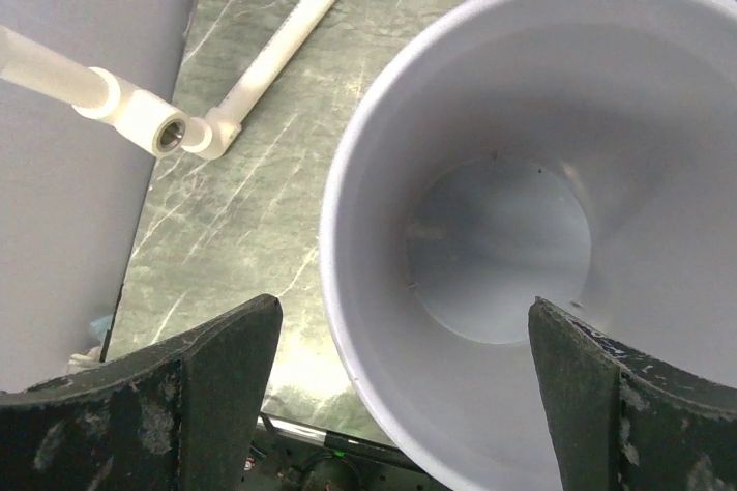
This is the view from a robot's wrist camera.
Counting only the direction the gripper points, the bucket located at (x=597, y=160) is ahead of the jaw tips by 0.227 meters.
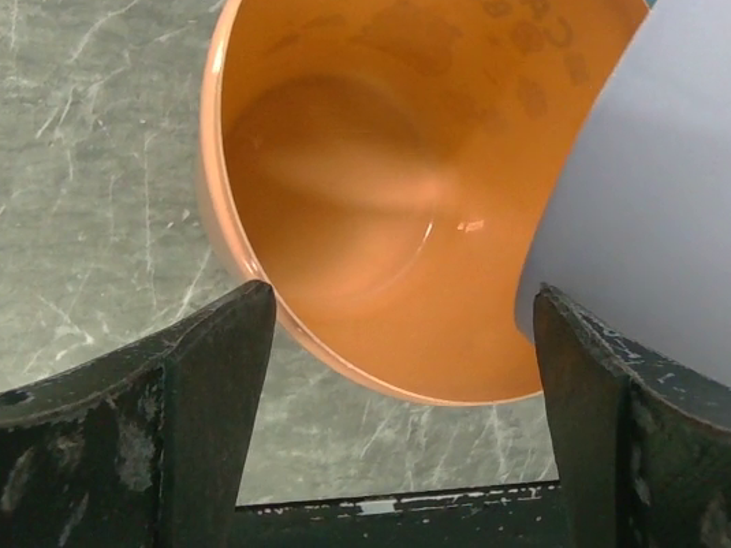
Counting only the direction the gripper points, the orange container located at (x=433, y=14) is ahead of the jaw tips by 0.248 meters.
